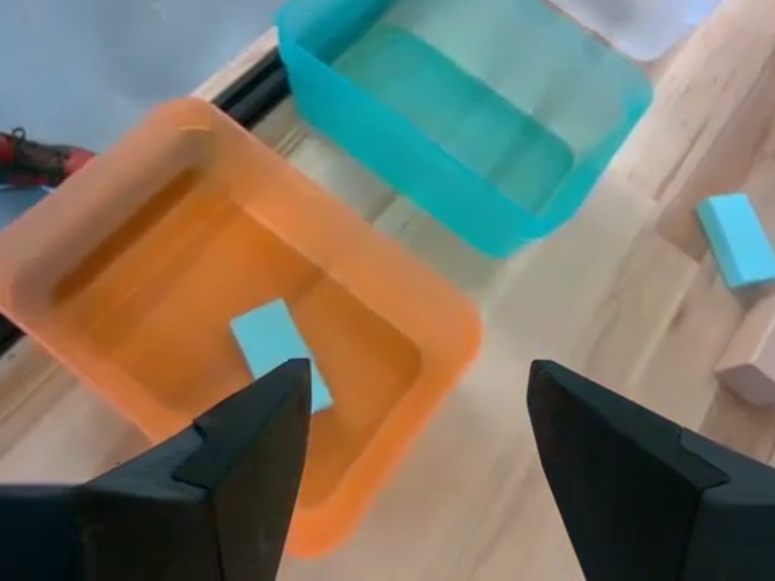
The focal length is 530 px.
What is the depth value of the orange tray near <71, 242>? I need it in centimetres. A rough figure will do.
25
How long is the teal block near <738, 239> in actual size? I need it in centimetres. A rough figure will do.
6
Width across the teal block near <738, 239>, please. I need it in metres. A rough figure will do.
0.03
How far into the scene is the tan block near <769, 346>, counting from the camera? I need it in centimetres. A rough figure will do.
29
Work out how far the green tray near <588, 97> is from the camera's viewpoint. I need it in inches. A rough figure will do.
13
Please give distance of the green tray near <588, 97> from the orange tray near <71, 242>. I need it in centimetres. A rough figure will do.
31
